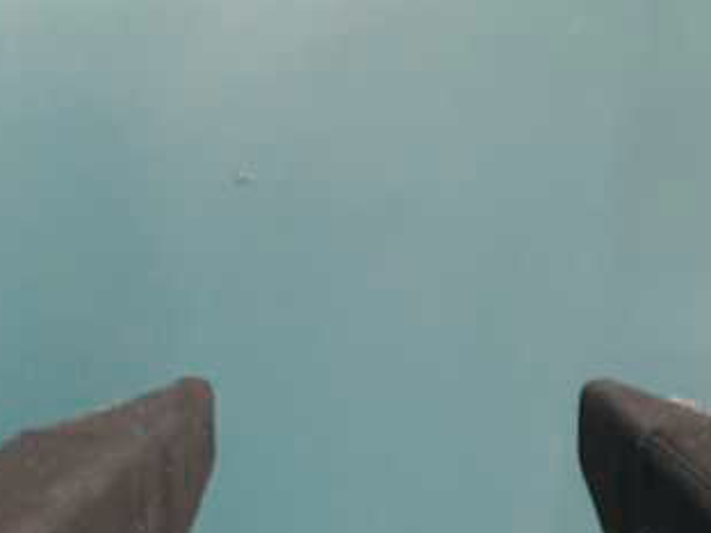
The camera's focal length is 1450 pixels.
Prompt: Based on this photo, what's the distance between the spot at pixel x=331, y=468 and the spot at pixel x=260, y=124 (cm)? No need to be exact. Digits only.
Response: 7

Prompt: The spot at pixel x=23, y=17 from the spot at pixel x=627, y=449, distance (cm)? No need to be exact. Digits only.
Response: 18

Prompt: Find the real distance, not the image one, between the spot at pixel x=331, y=183 and the spot at pixel x=301, y=461. (Unit: cm) No need to be exact. Digits only.
Response: 5

Prompt: Tell me the distance from the viewpoint to the spot at pixel x=331, y=183. (Unit: cm) No need to be exact. Digits only.
Response: 27

Prompt: Which is nearer in depth, the spot at pixel x=331, y=468 or the spot at pixel x=627, y=449?
Response: spot at pixel x=627, y=449

Prompt: Is the spot at pixel x=370, y=256 less than 10 centimeters out from the lens? Answer yes or no.
Response: No.

Prompt: please estimate depth for the spot at pixel x=260, y=124
(Unit: cm) No need to be exact. Digits only.
Response: 28

